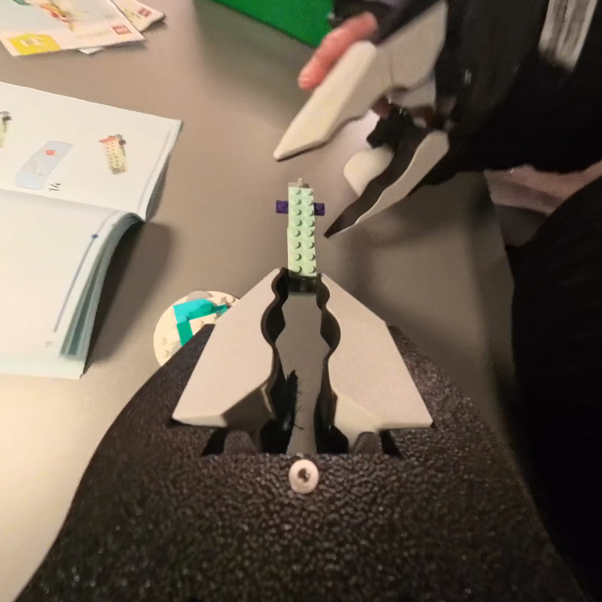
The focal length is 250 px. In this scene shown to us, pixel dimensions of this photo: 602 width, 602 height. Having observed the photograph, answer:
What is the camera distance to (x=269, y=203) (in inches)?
9.07

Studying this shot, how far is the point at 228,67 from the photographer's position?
1.003 feet

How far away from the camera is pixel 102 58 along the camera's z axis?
0.264 metres

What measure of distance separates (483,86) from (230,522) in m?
0.234

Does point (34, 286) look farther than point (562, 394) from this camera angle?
No

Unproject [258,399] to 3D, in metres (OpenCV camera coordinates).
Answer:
(-0.012, 0.027, 0.069)

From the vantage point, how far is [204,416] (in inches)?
2.52

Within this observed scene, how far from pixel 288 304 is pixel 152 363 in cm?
9.7

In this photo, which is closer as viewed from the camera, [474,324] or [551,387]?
[551,387]

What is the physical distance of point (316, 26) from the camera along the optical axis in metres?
0.351

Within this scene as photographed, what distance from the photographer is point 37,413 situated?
0.134m

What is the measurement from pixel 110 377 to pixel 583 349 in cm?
29.6

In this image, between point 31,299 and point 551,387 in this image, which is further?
point 551,387

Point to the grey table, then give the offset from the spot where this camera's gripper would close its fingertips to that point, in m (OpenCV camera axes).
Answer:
(211, 136), offset (-0.089, -0.148, 0.098)

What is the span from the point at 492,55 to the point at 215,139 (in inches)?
8.72

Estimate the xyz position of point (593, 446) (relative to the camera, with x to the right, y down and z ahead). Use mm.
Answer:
(173, 86, 150)

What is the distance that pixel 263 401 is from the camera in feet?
0.227

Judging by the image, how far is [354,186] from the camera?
0.200 m
